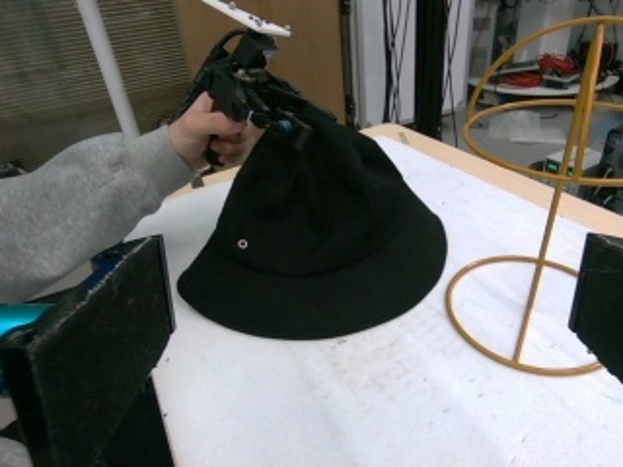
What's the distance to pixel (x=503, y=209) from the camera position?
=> Approximately 55.8 cm.
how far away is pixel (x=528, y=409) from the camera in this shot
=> I'd say 31.3 cm.
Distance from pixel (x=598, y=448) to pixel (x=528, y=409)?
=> 4.7 cm
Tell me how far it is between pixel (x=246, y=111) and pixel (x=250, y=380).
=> My estimate is 25.1 cm.
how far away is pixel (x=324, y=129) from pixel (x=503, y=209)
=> Approximately 28.0 cm.
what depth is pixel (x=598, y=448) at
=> That's 28.3 cm.
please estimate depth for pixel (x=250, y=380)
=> That's 37.0 cm.
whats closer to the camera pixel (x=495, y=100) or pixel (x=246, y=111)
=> Pixel (x=246, y=111) is nearer the lens.
